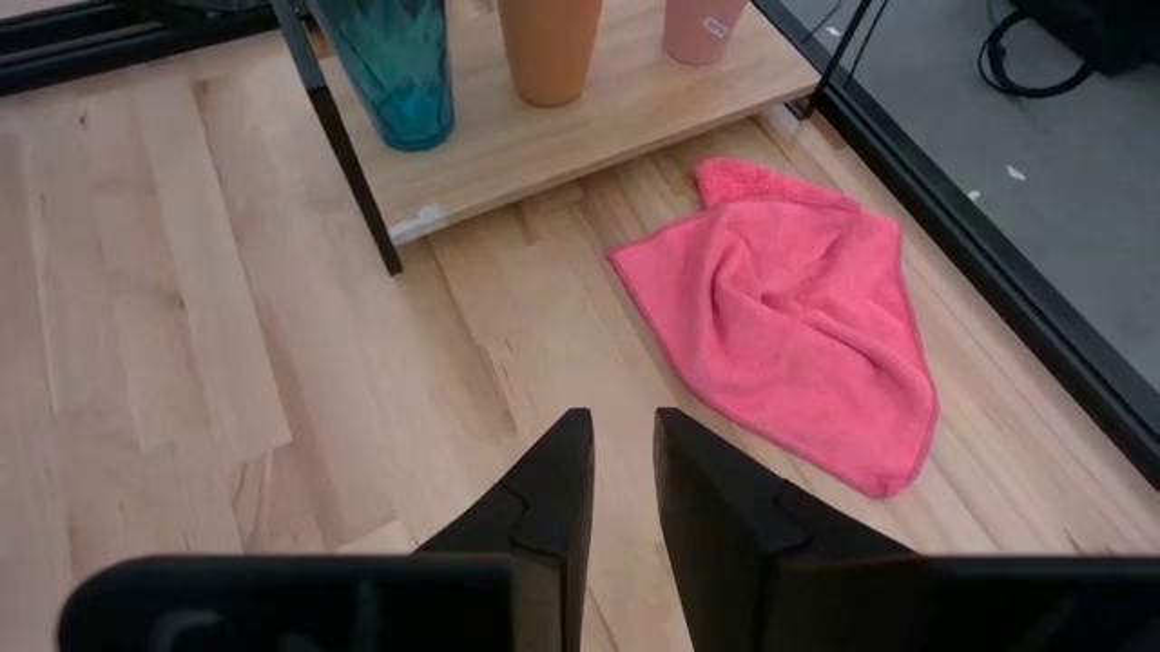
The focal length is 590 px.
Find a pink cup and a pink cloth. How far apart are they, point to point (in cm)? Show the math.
Pink cup: at (707, 29), depth ≈ 48.3 cm
Pink cloth: at (763, 281), depth ≈ 44.7 cm
Gap in the image plane ≈ 21.4 cm
Depth gap = 48.3 - 44.7 = 3.6 cm
Straight-line distance = sqrt(gap in the image plane^2 + depth gap^2) = sqrt(21.4^2 + 3.6^2) = 21.7 cm
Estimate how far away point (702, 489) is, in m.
0.080
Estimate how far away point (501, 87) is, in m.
0.492
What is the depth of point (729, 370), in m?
0.420
